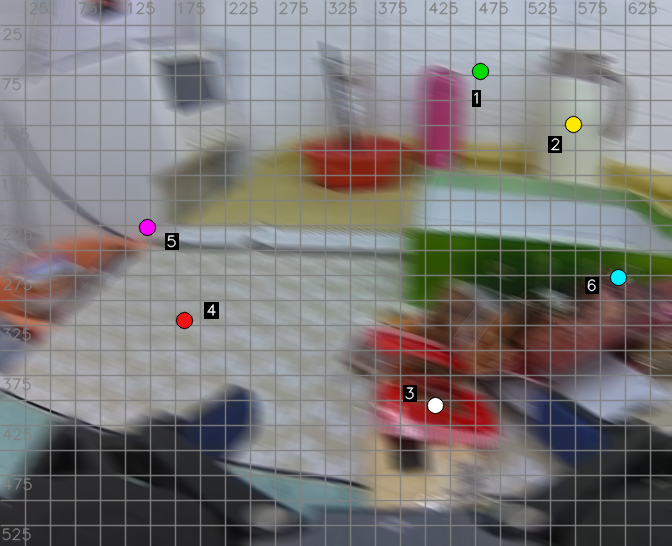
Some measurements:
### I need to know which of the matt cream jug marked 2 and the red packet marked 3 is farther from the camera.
The matt cream jug

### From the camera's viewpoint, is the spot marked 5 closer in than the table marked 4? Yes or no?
No

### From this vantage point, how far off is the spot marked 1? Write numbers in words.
Six hundred ninety millimetres

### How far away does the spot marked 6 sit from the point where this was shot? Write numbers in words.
Two hundred forty-seven millimetres

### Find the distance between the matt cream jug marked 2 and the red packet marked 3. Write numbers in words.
Five hundred seventy-nine millimetres

